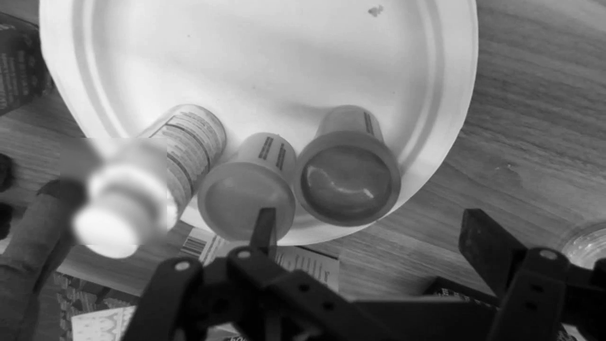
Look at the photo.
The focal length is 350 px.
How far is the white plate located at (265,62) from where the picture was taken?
7.4 inches

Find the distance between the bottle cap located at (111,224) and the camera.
5.2 inches

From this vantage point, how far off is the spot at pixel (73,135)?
9.2 inches

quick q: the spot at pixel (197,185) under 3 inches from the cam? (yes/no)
no

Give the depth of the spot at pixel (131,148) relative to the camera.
6.2 inches

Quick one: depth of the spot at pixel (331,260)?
10.2 inches

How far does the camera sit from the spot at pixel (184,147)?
6.8 inches

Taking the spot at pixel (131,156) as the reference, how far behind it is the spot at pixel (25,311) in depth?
2.1 inches

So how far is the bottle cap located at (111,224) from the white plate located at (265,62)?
4.4 inches

